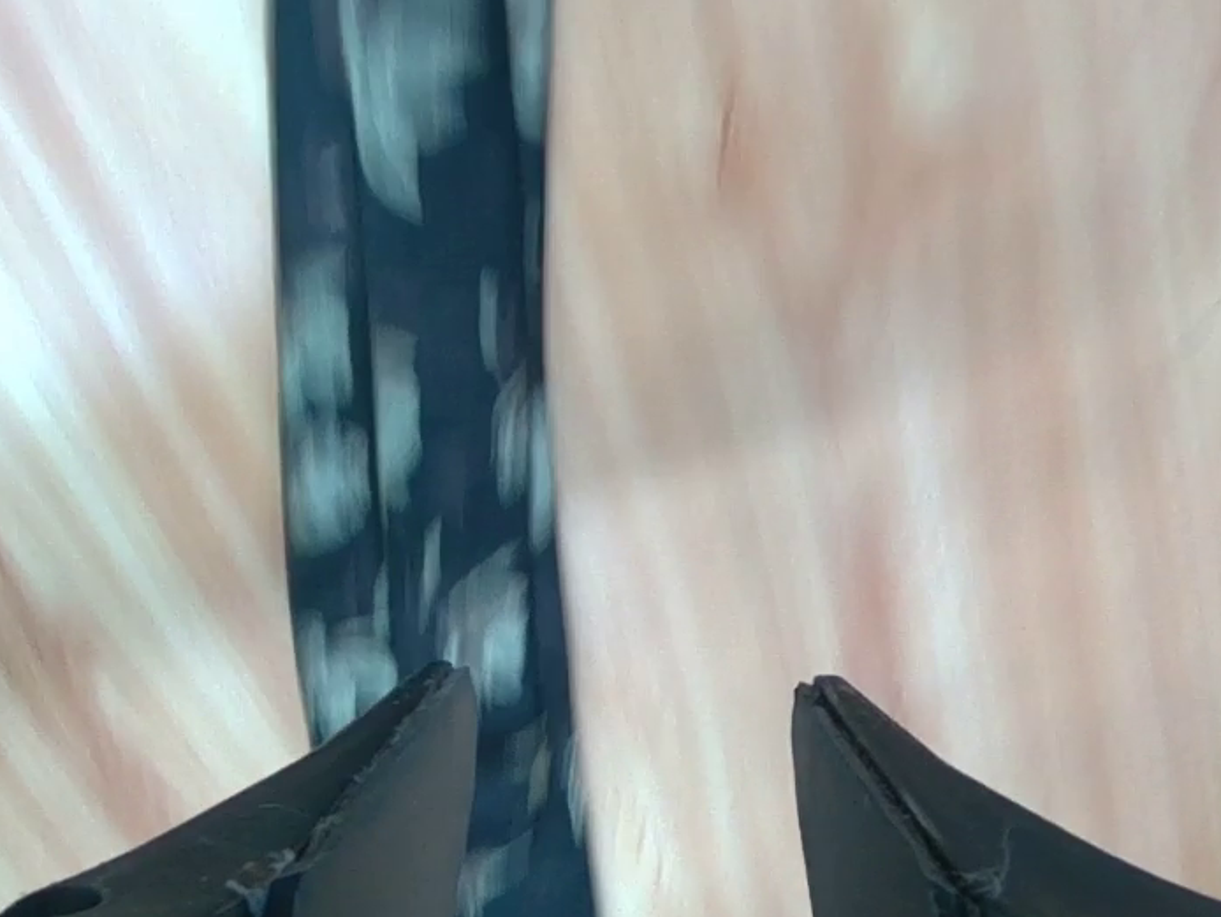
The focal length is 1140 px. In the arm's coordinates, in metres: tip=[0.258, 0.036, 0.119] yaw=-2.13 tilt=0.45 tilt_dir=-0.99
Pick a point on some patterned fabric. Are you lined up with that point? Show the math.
Patterned fabric: at (407, 18)
Where the gripper would land: (532, 418)
Gap right in the image ~ -0.019 m
Gap up in the image ~ 0.079 m
Image right, in the arm's axes = (cos(yaw), sin(yaw)) = (cos(-2.13), sin(-2.13)) = (-0.531, -0.848)
Image up, in the arm's axes = (-sin(yaw), cos(yaw)) = (0.848, -0.531)
Move = gap right * image right + gap up * image up = -0.019 * (-0.531, -0.848) + 0.079 * (0.848, -0.531) = (0.077, -0.026) m
Target = tip + move = (0.258, 0.036) + (0.077, -0.026) = (0.335, 0.010) m
Distance to move = sqrt(0.077**2 + (-0.026)**2) = 0.081 m
Lined up (within 0.02 m)? 0.081 >= 0.02, so no
